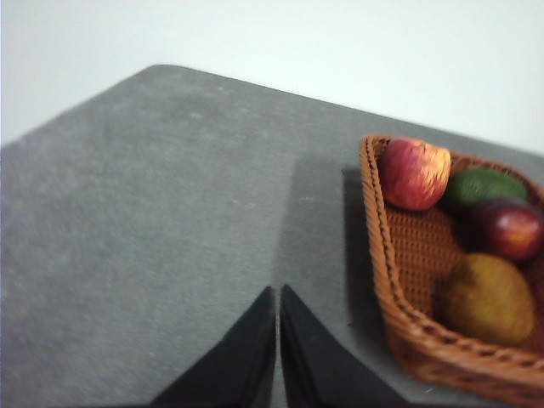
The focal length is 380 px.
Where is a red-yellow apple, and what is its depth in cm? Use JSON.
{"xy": [414, 172], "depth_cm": 37.2}
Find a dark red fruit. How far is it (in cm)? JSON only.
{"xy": [508, 228], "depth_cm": 33.1}
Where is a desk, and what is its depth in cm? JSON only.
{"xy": [153, 221], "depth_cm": 32.3}
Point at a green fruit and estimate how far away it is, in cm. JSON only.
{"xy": [484, 184], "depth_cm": 38.8}
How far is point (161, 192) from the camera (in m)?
0.360
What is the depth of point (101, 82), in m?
0.728
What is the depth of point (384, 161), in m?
0.396
